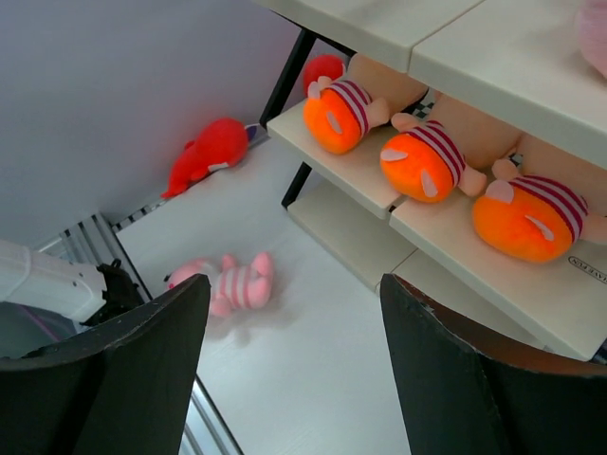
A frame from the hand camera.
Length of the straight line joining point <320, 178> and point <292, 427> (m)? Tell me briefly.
That's roughly 0.461 m.

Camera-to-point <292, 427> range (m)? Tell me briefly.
Its depth is about 0.521 m.

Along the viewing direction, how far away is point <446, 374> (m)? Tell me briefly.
Close to 0.083 m.

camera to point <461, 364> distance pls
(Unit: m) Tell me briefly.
It's roughly 0.076 m from the lens.

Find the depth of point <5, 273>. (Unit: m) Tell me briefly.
Approximately 0.404 m.

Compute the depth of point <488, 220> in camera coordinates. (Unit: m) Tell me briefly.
Roughly 0.361 m from the viewpoint.

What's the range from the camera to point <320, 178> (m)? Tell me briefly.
0.768 m or so.

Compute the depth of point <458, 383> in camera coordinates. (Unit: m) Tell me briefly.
It's about 0.077 m away.

